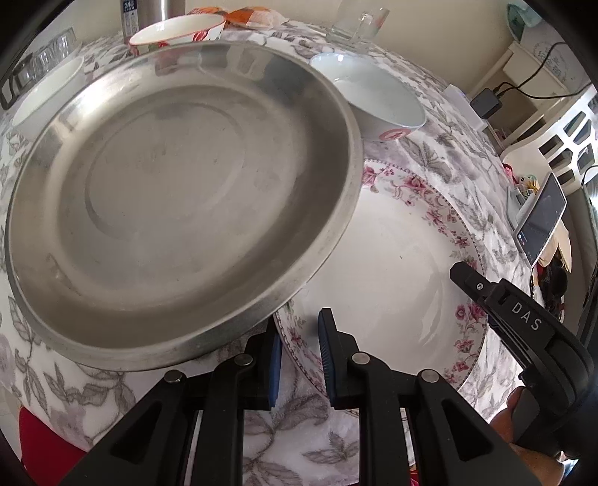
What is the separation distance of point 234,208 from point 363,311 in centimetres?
10.0

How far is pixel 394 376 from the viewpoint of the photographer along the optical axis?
2.81 inches

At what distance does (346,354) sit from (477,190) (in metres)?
0.297

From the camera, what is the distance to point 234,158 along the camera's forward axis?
0.124 meters

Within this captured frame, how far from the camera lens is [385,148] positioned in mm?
198

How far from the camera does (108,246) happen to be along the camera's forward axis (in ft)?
0.305

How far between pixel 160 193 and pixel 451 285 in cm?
22.2

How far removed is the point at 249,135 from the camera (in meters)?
0.131

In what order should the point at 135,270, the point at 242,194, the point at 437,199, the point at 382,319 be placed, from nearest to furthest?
the point at 135,270 → the point at 242,194 → the point at 382,319 → the point at 437,199

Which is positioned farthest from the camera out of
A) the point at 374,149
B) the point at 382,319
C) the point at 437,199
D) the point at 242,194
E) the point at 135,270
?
the point at 374,149

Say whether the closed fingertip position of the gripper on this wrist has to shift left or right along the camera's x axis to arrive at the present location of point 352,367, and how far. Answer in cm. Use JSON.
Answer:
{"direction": "right", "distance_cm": 1.9}

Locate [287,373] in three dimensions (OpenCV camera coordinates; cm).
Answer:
(-0.7, 6.9, 12.5)

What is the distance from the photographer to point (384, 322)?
0.468 feet

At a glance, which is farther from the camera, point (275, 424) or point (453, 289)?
point (453, 289)

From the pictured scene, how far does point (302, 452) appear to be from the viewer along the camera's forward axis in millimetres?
110

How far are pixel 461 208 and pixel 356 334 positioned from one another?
192mm

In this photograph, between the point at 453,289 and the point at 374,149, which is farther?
the point at 374,149

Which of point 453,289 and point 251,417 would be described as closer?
point 251,417

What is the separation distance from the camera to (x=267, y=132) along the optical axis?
0.437ft

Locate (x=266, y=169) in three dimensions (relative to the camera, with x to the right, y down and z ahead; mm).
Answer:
(-18, -51, 127)

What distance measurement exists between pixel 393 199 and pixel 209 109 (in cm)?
15.8

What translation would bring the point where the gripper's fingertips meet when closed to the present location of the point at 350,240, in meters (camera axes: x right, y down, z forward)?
(0.036, -0.046, 0.021)

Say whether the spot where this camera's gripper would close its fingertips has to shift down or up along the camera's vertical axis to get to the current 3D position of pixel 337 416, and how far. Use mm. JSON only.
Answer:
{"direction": "down", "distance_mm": 70}

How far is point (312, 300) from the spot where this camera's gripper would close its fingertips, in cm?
1.3

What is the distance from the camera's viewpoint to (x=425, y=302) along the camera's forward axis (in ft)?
0.507

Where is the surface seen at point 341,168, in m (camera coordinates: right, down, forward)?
(0.021, -0.042, 0.102)

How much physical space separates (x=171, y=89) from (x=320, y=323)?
8.18 inches
